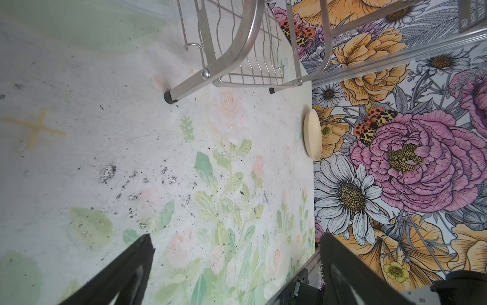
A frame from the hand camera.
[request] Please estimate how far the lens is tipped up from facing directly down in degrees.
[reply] 54 degrees
